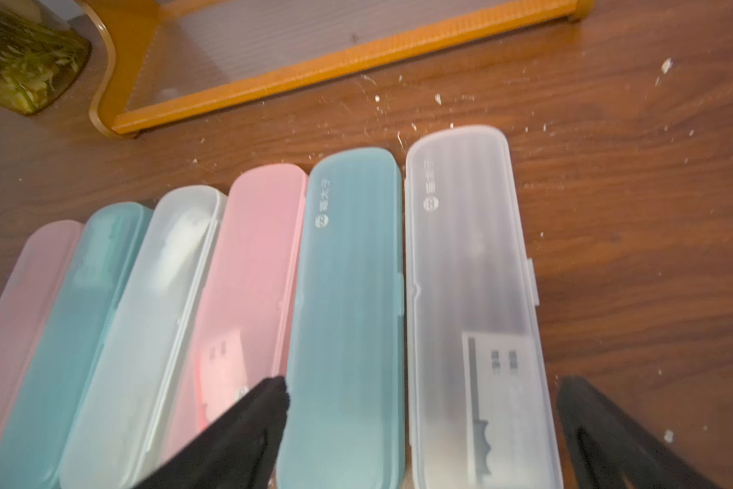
Tell me whether the jaws would still fall short of the teal pencil case near 343,446 once pushed 0.7 inches along their axis. Return a boolean. Answer: True
In tool terms, how much left/right and up/down until the tool tip points at the teal pencil case near 343,446? Measure in inches. Answer: 1.5 inches to the left and 3.6 inches down.
How far do you have to raise or lower the gripper, in its own frame, to point straight at the frosted case near 482,439? Measure in inches. Answer: 3.0 inches down.
What's the distance between the gripper's fingertips and the pink pencil case near 238,349? Measure in inches. Answer: Around 6.4 inches.
